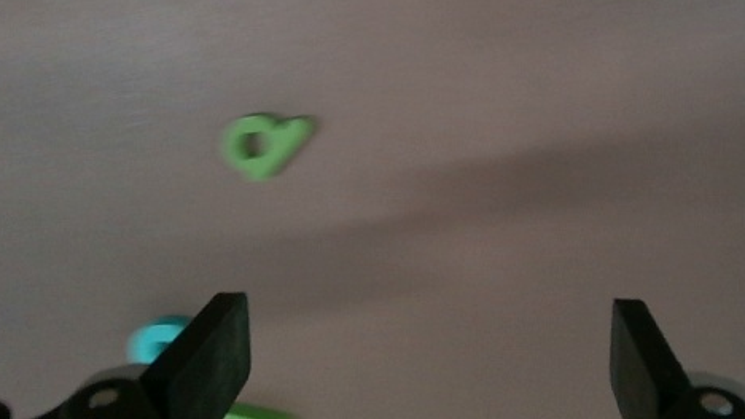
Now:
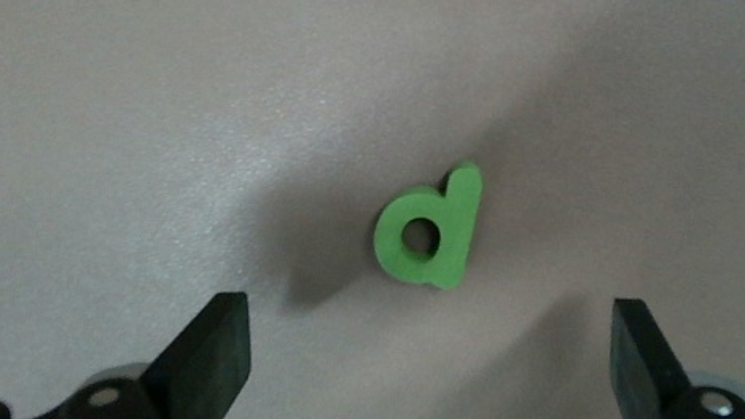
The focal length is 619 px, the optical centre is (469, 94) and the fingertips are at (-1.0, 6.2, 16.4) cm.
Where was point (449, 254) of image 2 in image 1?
[262, 162]
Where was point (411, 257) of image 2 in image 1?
[241, 154]
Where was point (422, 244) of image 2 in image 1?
[250, 148]
